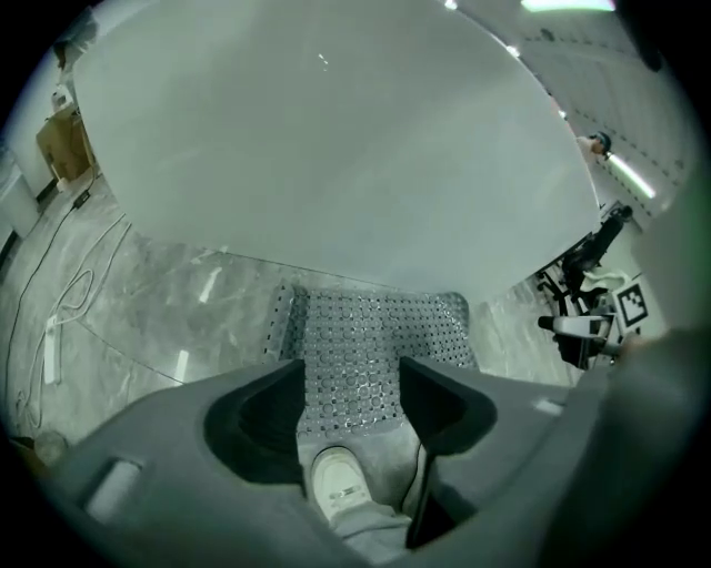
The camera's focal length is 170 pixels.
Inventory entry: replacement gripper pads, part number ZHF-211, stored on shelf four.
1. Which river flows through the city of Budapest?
The Danube.
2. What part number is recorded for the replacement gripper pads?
The recorded part number is ZHF-211.
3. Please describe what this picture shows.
A wide-angle view from a gripper shows a large pale surface above a grey floor, with a perforated mat, a person's light-coloured shoe, cables on the left and dark equipment on the right.
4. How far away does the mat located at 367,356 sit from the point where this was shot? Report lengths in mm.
362
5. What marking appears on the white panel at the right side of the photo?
It bears a black-and-white square marker pattern.
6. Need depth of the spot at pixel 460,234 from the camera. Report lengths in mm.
335
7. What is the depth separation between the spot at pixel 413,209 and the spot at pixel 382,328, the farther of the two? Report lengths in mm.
116
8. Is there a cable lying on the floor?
Yes, there is.
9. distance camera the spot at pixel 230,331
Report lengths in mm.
305
